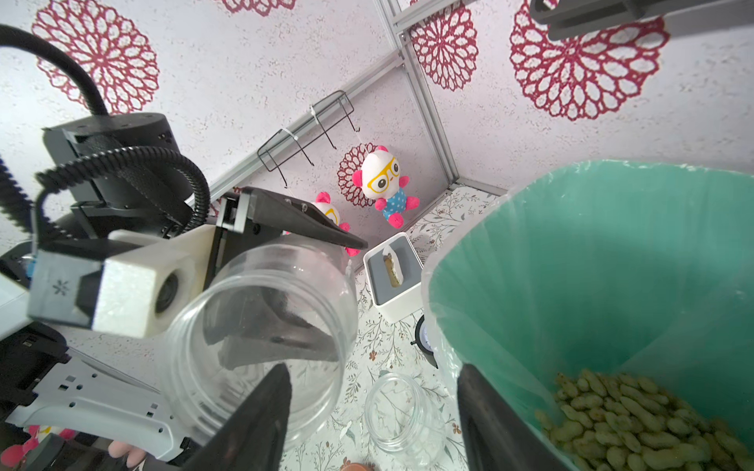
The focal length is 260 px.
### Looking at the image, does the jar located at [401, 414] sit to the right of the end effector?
yes

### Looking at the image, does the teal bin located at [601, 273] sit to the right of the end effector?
yes

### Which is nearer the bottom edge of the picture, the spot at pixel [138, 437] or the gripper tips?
the spot at pixel [138, 437]

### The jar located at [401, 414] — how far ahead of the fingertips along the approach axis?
about 194 mm

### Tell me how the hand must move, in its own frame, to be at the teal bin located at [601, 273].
right by 231 mm, then down by 70 mm, then forward by 163 mm

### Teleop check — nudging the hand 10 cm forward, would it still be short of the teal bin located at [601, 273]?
yes

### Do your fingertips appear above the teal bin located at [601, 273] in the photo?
no

